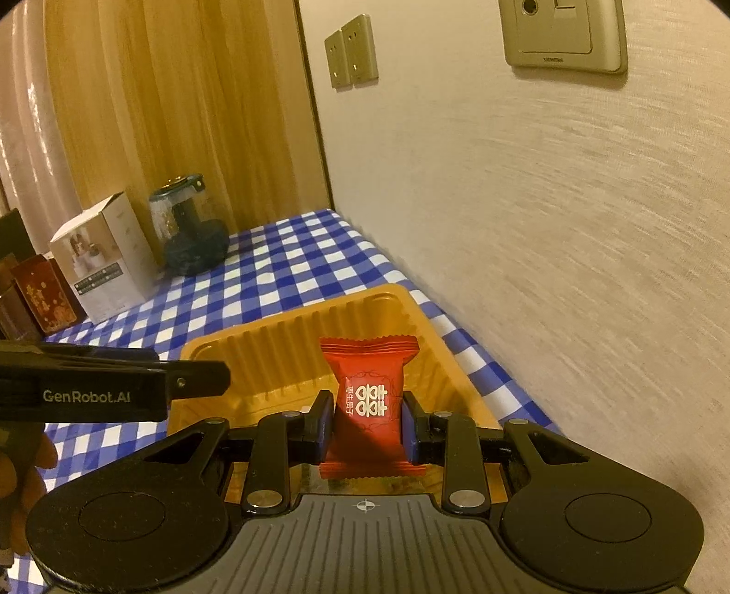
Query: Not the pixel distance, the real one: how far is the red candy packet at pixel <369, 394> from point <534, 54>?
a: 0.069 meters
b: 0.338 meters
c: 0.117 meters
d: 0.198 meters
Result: d
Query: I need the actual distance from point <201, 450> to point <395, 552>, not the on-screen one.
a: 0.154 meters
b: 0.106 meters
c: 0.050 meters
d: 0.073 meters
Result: c
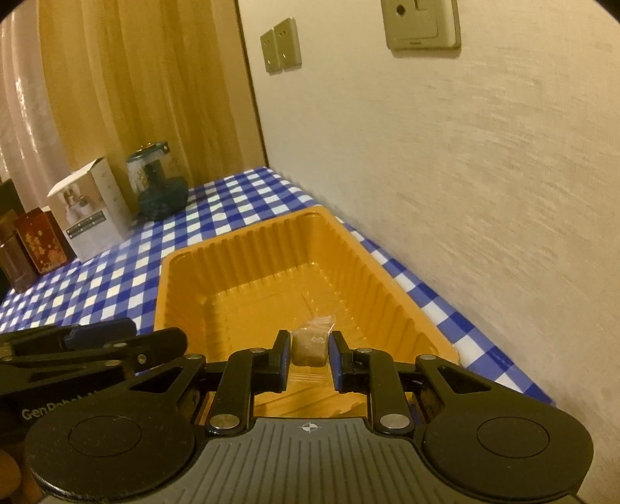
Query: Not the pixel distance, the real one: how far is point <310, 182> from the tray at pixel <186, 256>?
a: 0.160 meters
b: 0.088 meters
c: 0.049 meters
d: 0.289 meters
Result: d
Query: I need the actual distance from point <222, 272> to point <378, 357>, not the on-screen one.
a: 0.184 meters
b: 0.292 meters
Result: b
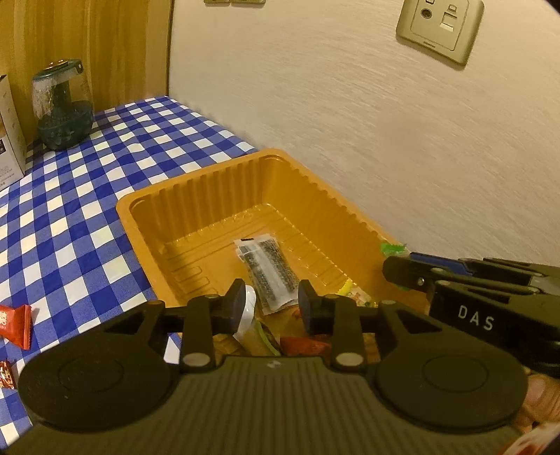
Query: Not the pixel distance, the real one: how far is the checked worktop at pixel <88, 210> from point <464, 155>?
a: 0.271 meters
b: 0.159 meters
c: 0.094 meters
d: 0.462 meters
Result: d
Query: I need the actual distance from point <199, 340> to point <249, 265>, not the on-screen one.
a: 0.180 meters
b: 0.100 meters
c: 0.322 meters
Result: a
